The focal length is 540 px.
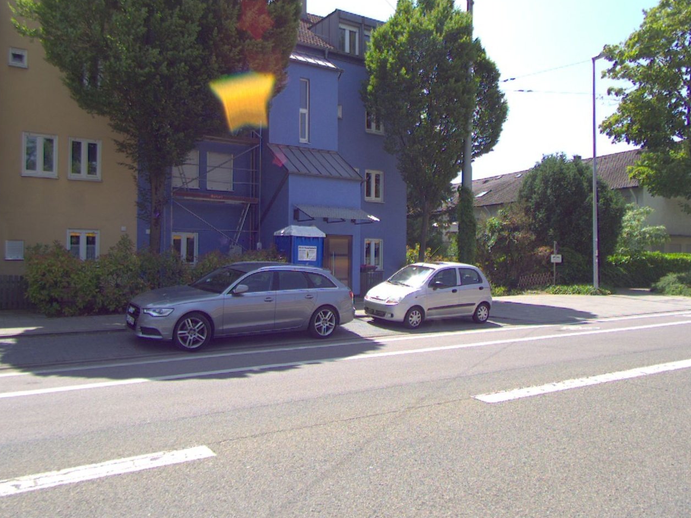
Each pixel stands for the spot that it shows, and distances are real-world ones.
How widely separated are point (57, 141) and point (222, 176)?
17.6ft

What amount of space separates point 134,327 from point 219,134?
9639 mm

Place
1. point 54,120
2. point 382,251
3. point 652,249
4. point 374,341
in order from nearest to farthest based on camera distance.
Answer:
point 374,341 → point 54,120 → point 382,251 → point 652,249

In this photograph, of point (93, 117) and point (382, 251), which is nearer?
point (93, 117)

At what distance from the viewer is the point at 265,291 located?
1047 centimetres

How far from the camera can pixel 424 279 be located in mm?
13442

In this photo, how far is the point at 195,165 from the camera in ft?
59.0

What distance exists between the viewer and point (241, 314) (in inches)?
403

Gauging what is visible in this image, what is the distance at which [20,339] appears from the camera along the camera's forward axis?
9.40 metres

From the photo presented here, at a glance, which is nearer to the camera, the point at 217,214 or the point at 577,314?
the point at 577,314

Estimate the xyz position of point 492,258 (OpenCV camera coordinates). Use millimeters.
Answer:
(8363, -28, 32084)

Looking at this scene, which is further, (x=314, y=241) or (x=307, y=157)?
(x=307, y=157)

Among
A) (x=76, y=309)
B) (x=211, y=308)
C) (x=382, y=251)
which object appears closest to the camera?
(x=211, y=308)

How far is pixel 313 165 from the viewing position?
1808 centimetres

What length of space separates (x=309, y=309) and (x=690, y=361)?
20.8ft

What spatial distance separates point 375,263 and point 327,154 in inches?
205

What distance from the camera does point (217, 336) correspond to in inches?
417

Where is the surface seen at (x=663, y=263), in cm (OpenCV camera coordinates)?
(1805, 24, 3283)

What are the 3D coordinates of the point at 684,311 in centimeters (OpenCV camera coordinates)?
(985, 146, 1686)

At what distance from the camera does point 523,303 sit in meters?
18.3

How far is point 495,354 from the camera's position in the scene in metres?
8.48

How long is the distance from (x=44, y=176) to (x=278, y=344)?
10.0m

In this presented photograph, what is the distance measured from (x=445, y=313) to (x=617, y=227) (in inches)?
883
